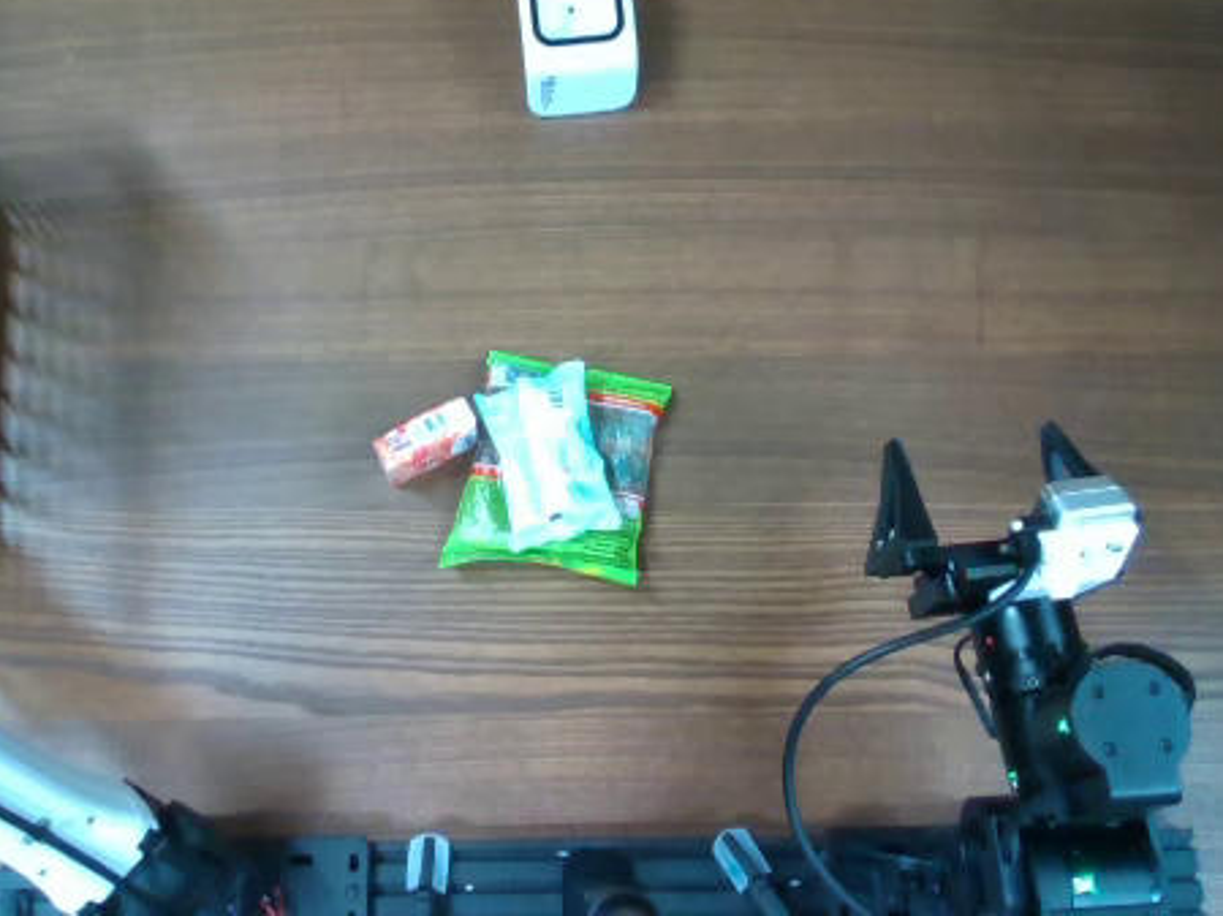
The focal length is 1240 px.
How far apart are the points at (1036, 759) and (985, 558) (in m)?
0.108
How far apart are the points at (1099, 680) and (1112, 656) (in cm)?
1.4
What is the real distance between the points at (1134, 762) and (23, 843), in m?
0.543
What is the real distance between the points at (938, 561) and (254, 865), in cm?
43.7
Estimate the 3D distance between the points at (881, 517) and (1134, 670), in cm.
17.5
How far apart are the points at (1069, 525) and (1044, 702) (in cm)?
15.1
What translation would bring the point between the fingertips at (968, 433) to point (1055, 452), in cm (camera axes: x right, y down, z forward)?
5.3, 1.1, 0.2
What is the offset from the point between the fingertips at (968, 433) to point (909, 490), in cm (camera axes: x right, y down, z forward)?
-4.7, 3.2, -3.8
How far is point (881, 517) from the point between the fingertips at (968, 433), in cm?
7.4
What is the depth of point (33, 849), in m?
0.630
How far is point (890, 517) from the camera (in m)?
0.737
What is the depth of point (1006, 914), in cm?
64.2
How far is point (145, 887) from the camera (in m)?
0.676
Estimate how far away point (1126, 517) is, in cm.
69.3
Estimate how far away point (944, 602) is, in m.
0.703
